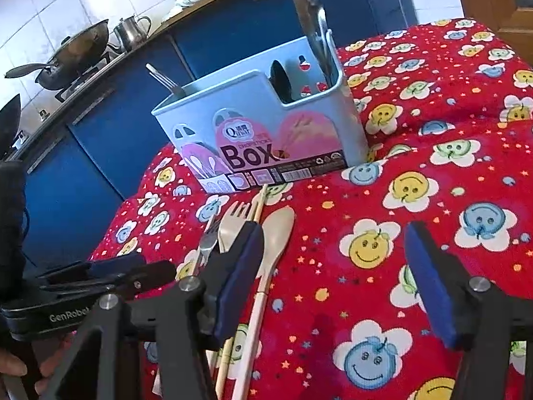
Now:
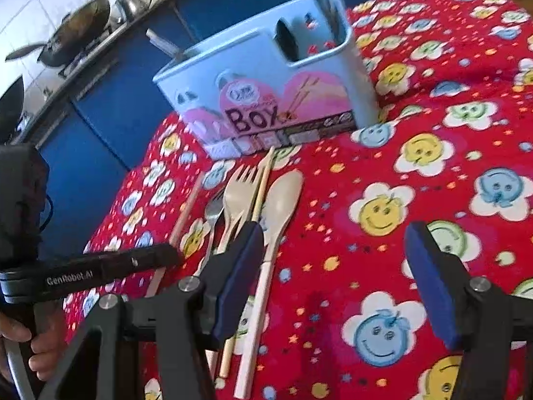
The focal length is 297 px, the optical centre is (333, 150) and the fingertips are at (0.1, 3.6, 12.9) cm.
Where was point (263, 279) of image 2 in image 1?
[256, 309]
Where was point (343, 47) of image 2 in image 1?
[335, 89]
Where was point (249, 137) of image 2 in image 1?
[243, 173]
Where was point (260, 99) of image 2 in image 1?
[255, 137]
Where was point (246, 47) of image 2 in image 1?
[243, 87]
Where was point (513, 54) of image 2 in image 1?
[498, 91]
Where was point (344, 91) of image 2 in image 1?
[335, 131]
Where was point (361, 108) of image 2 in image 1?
[351, 148]
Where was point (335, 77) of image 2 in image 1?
[327, 117]
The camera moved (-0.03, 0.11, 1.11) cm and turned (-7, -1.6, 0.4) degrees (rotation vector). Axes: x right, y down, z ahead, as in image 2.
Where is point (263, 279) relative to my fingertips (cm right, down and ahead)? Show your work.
Same point in image 1: (256, 309)
Lens distortion: too large to triangulate
Depth ≈ 16.4 cm
Right of the camera ≈ -4.2 cm
Down from the camera ≈ 7.8 cm
From the fingertips = (right, down, depth) − fingertips = (-4.2, 7.8, 16.4) − (0.1, 3.6, 12.9) = (-4.3, 4.2, 3.5) cm
Between the fingers? no
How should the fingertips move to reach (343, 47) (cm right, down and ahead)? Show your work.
Same point in image 1: (335, 89)
Lens distortion: small
Without the rotation = (335, 89) rotated by (7, 1.6, -0.4) degrees = (343, 50)
Shift in y = 50 − 47 = 3 px, too small to triangulate
Depth ≈ 20.6 cm
Right of the camera ≈ 0.8 cm
Down from the camera ≈ -7.5 cm
From the fingertips = (right, down, depth) − fingertips = (0.8, -7.5, 20.6) − (0.1, 3.6, 12.9) = (0.7, -11.1, 7.7) cm
Between the fingers? no
